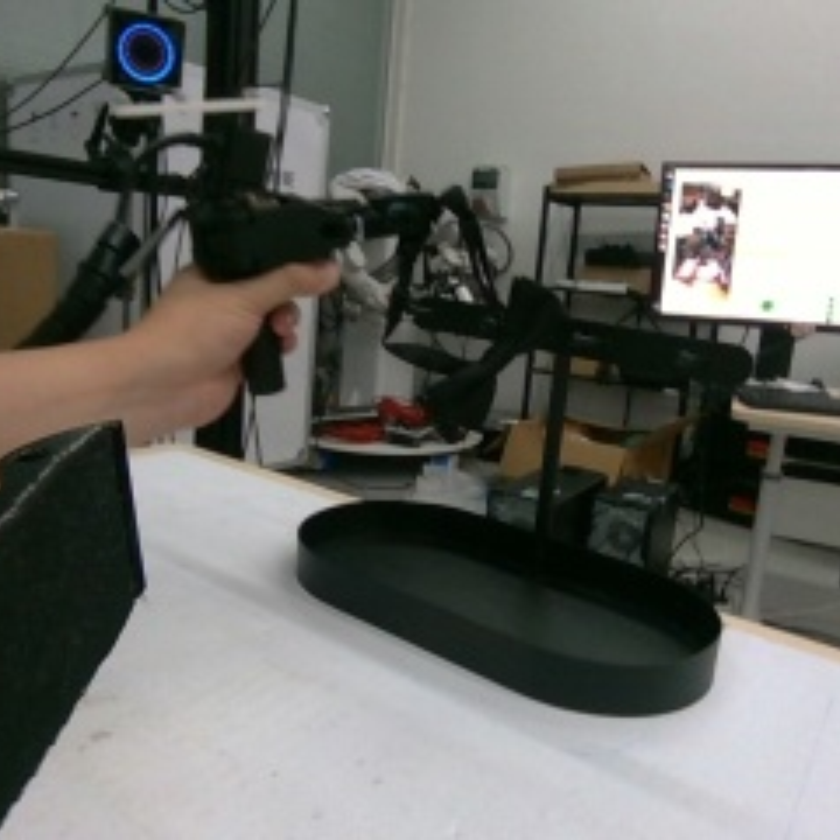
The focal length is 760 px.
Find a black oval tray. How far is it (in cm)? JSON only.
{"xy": [575, 628], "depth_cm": 49.3}
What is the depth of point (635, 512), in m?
1.83
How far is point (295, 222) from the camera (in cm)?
38.3
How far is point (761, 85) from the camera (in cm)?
287.0
